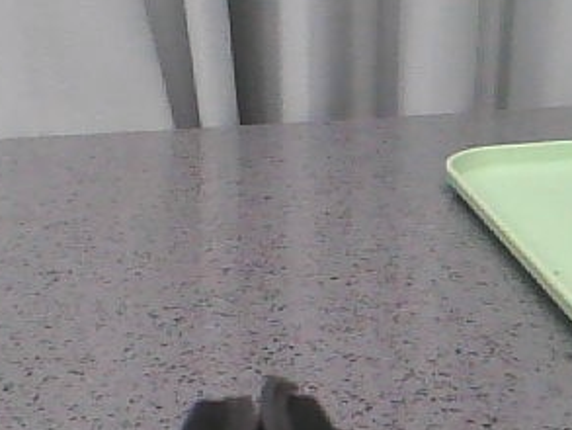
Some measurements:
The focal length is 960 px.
Roughly how far is the surface at (280,71) from the surface at (24,12) in the actual scene? Use cm. Answer in a sentence.

It's about 16.9 cm.

Now determine: the surface at (24,12) or the surface at (305,282), which is farther from the camera? Tell me briefly.

the surface at (24,12)

Say which is nearer to the lens: the surface at (250,395) or the surface at (114,49). Answer in a sentence.

The surface at (250,395) is closest.

Can you tell how far the surface at (487,104) is from the camera? Use cm. Answer in a sentence.

I'd say 67.9 cm.

Tell me which of the surface at (280,71) and the surface at (537,184) is more distant from the lens. Answer in a sentence.

The more distant is the surface at (280,71).

Determine the distance from the surface at (537,184) to the surface at (487,104). Use cm. Tell me briefly.

Best guess: 18.3 cm.

